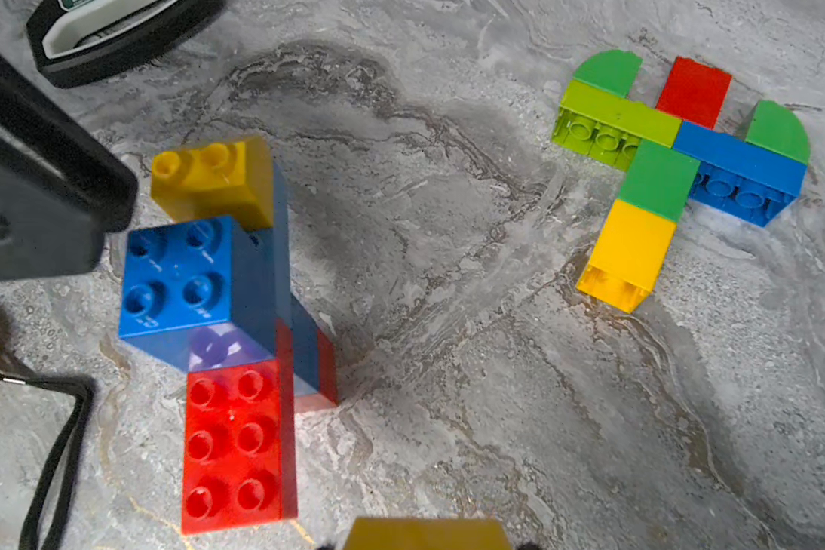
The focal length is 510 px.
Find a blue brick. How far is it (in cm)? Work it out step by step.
Position in the image: (198, 286)
Edge pixels: (194, 222), (198, 370)
Apparent size = √((198 − 194)² + (370 − 222)²) = 148 px
Physical size ≈ 4.5 cm
Depth = focal length × physical size / apparent size = 510 × 4.5 / 148 = 15.5 cm
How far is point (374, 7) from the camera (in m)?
0.357
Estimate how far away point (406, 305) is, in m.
0.281
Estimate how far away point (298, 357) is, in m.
0.203
